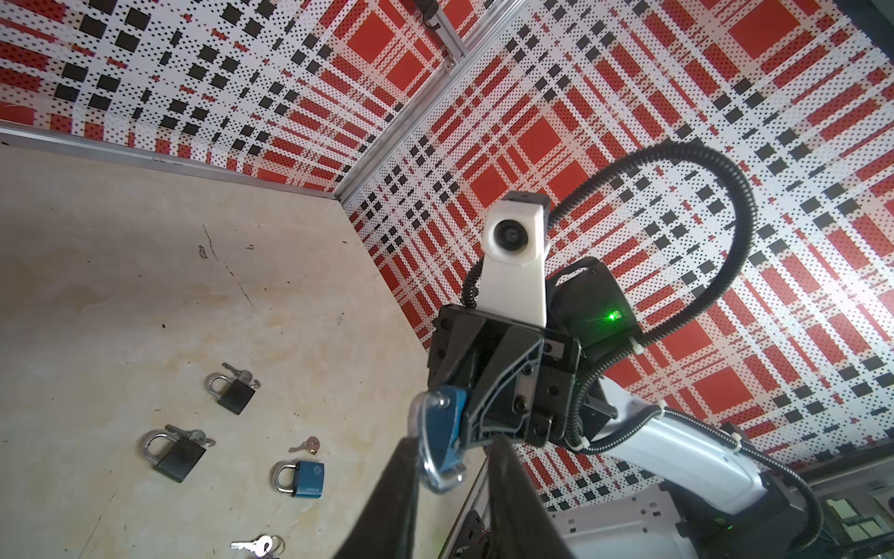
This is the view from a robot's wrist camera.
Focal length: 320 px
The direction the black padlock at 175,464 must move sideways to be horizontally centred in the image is right.
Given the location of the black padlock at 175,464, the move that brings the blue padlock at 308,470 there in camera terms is 9.3 cm left, 5.6 cm up and 8.8 cm back.
